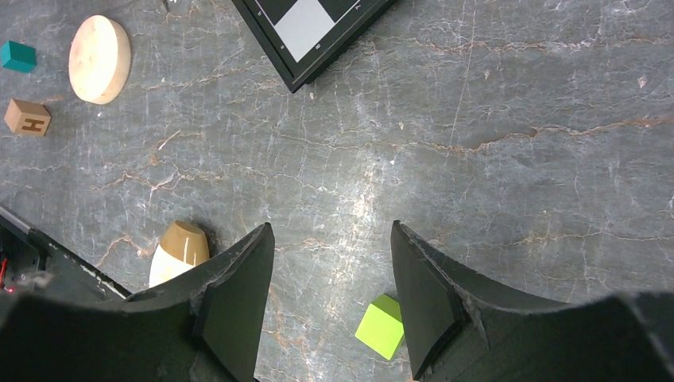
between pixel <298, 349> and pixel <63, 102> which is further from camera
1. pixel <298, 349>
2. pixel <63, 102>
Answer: 2
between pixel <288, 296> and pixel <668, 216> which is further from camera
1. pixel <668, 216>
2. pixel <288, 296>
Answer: 2
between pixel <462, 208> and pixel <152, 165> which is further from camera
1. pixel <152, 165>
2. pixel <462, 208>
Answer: 1
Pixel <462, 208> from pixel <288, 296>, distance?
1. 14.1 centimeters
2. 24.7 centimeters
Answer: 1
